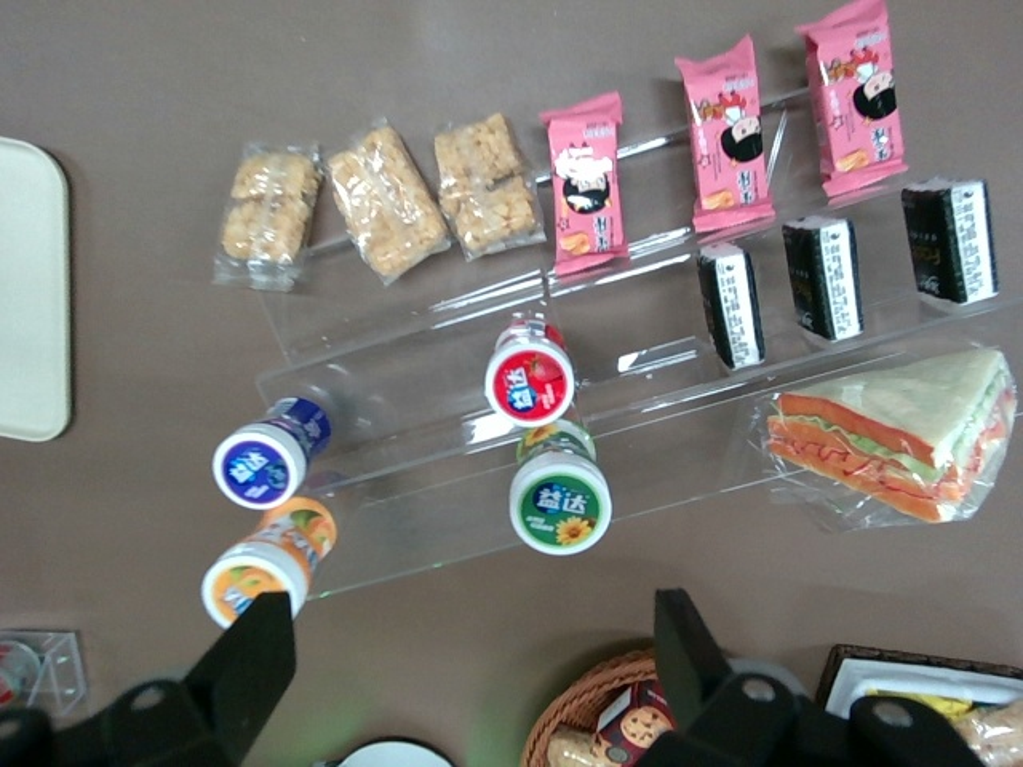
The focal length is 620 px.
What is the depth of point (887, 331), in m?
0.439
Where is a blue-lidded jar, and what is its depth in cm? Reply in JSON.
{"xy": [261, 464], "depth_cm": 39.5}
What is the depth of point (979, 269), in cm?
37.9
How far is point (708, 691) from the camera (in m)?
0.102
